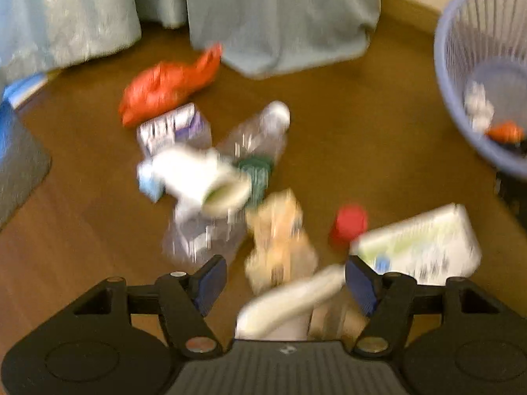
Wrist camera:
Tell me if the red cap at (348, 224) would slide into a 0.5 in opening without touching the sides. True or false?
False.
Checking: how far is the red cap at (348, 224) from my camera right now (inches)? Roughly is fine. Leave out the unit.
11
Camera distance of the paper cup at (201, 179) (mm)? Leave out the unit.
219
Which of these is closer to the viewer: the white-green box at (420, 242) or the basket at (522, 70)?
white-green box
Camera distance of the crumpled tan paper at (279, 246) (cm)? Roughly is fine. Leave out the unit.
24
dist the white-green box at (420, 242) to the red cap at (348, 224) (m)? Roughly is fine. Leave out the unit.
0.07
